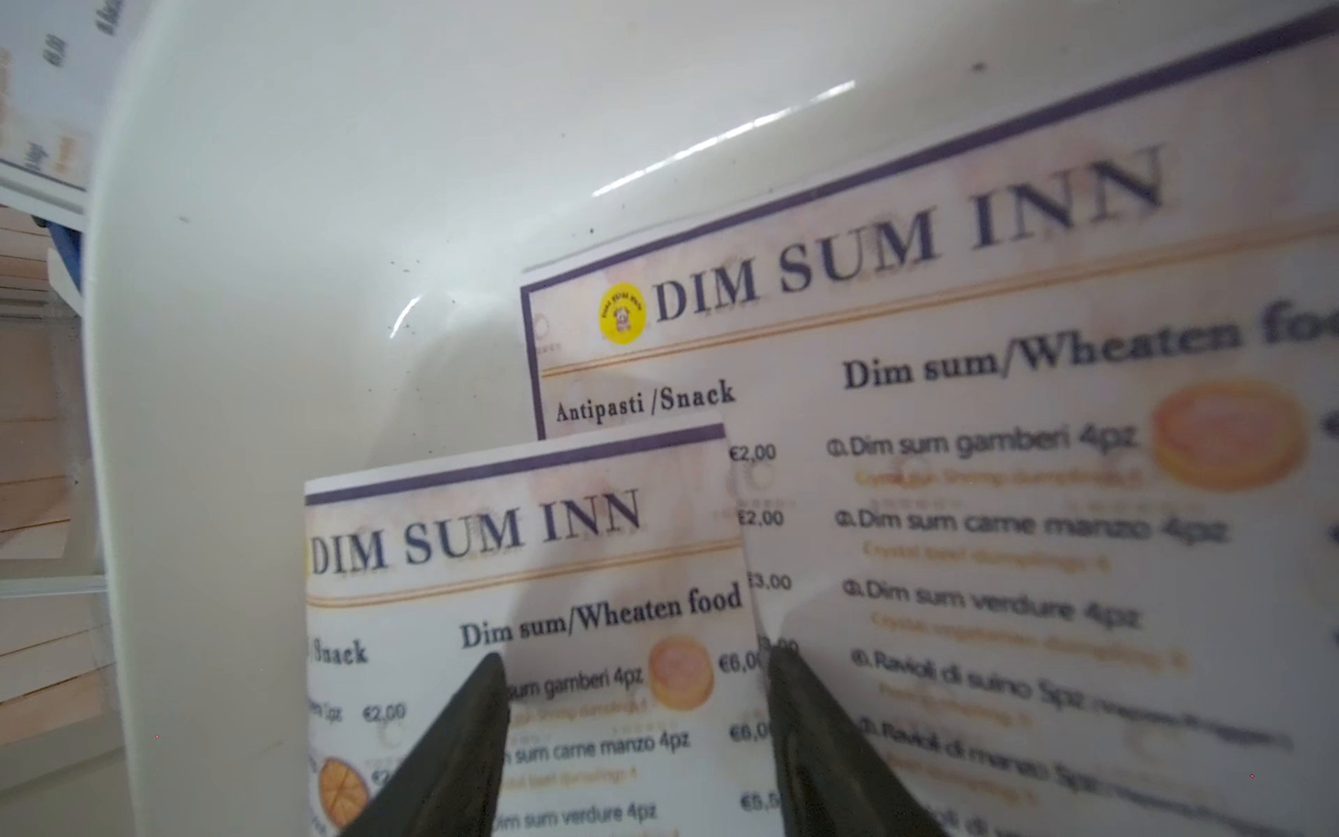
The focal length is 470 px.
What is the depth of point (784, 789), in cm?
8.7
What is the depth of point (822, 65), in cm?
7.9
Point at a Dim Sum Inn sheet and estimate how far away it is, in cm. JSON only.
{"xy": [560, 553], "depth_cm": 10.1}
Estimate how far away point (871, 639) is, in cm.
8.3
